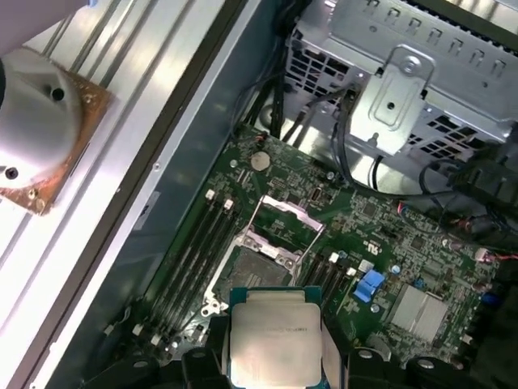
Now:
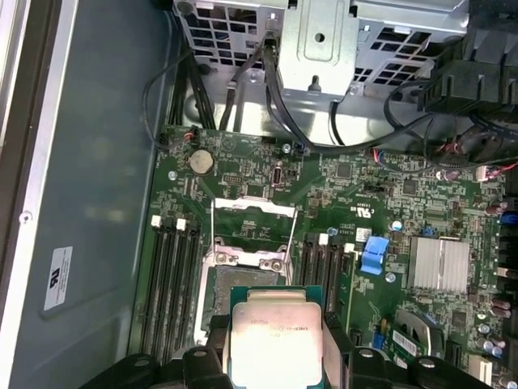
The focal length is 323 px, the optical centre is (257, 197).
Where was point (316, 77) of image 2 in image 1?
[376, 134]
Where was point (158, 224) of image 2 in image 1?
[210, 197]
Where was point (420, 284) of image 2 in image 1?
[396, 322]
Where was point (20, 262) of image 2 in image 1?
[143, 194]
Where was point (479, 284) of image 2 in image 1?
[444, 342]
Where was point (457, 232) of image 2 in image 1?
[442, 293]
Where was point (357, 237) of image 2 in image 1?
[360, 267]
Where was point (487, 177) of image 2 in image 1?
[484, 259]
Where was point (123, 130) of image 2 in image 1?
[218, 119]
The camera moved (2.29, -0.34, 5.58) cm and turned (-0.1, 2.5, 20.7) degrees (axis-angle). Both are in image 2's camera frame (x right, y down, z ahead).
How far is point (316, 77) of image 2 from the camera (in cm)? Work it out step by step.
Match in image 1: (376, 134)
Lens distortion: small
Without the rotation = (376, 134) rotated by (0.1, -2.5, -20.7) degrees = (331, 99)
Shift in y = 99 - 77 = 22 px
Pixels from centre = 99 - 197 = -98 px
Depth = (focal length * move down - pixels from centre * move ahead) / shift = (323 * (-0.34) - (-98) * 5.58) / 22 = (-109.82 - (-546.84)) / 22 = 437.02 / 22 = 19.9 cm
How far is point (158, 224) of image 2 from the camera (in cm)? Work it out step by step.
Match in image 1: (210, 197)
Lens distortion: small
Without the rotation = (210, 197) rotated by (0.1, -2.5, -20.7) degrees = (199, 216)
Shift in x = 199 - 158 = 41 px
Pixels from centre = 199 - 257 = -58 px
Depth = (focal length * move right - pixels from centre * move ahead) / shift = (323 * 2.29 - (-58) * 5.58) / 41 = (739.67 - (-323.64)) / 41 = 1063.31 / 41 = 25.9 cm
